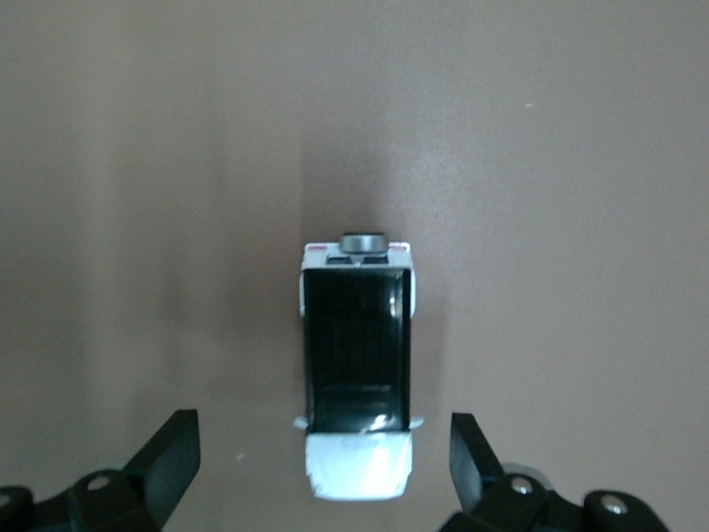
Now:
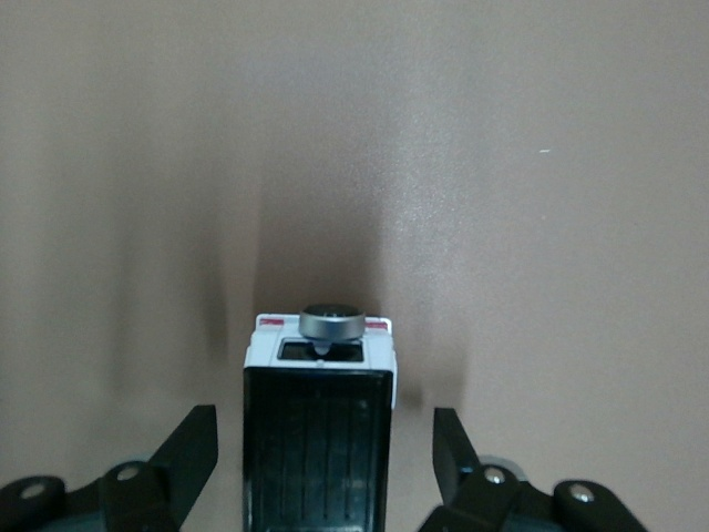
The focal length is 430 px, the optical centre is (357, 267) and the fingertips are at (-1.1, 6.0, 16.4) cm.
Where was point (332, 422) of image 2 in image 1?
[368, 306]
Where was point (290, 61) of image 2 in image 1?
[321, 46]
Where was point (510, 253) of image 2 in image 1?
[504, 190]
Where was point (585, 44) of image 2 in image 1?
[560, 14]
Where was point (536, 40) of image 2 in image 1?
[518, 14]
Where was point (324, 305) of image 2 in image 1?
[356, 232]
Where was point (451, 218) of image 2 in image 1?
[454, 165]
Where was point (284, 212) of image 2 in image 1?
[321, 166]
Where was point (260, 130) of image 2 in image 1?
[300, 103]
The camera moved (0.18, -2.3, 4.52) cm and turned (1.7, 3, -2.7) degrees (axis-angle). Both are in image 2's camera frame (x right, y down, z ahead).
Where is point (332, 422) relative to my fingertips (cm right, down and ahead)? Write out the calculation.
Match in image 1: (368, 306)
Lens distortion: small
With the camera's turn undone = (368, 306) rotated by (-1.7, -3, 2.7) degrees = (343, 319)
Disparity in y = 319 - 422 = -103 px
Pixels from centre = 319 - 267 = 52 px
Depth = (focal length * move down - pixels from centre * move ahead) / disparity = (430 * (-2.3) - 52 * 4.52) / (-103) = (-989 - 235.04) / (-103) = -1224.04 / (-103) = 11.9 cm
Right of the camera = (x - centre x) * depth / focal length = (332 - 357) * 11.9 / 430 = -0.7 cm
Down from the camera = (y - centre y) * depth / focal length = (422 - 267) * 11.9 / 430 = 4.3 cm
Offset = (right, down, depth) - fingertips = (-0.7, 4.3, 11.9) - (-1.1, 6.0, 16.4) = (0.4, -1.7, -4.5) cm
Is that point where the fingertips would close? no
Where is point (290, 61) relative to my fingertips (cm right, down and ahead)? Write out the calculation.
Match in image 1: (321, 46)
Lens distortion: small
With the camera's turn undone = (321, 46) rotated by (-1.7, -3, 2.7) degrees = (309, 59)
Disparity in x = 309 - 290 = 19 px
Pixels from centre = 309 - 357 = -48 px
Depth = (focal length * move right - pixels from centre * move ahead) / disparity = (430 * 0.18 - (-48) * 4.52) / 19 = (77.4 - (-216.96)) / 19 = 294.36 / 19 = 15.5 cm
Right of the camera = (x - centre x) * depth / focal length = (290 - 357) * 15.5 / 430 = -2.4 cm
Down from the camera = (y - centre y) * depth / focal length = (61 - 267) * 15.5 / 430 = -7.4 cm
Offset = (right, down, depth) - fingertips = (-2.4, -7.4, 15.5) - (-1.1, 6.0, 16.4) = (-1.3, -13.4, -0.9) cm
Is that point where the fingertips would close? no
